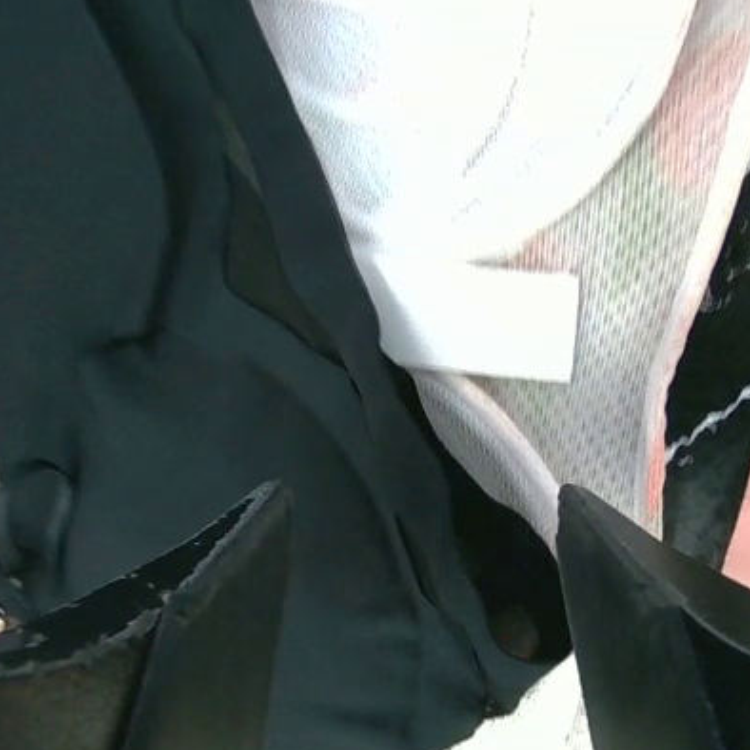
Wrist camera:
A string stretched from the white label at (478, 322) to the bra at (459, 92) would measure 5.0 cm.
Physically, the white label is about 4.3 cm in length.
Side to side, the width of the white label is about 2.3 cm.
